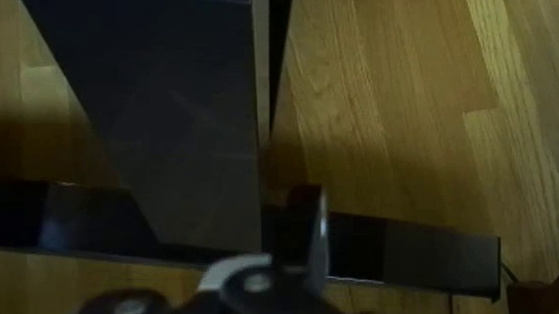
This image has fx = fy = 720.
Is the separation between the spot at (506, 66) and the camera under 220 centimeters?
Yes
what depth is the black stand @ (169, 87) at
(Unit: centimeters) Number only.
40
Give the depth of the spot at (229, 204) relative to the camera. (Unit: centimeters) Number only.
59
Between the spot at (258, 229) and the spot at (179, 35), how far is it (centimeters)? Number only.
33
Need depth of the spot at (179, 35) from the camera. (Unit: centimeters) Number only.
35
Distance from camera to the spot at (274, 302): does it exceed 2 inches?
Yes
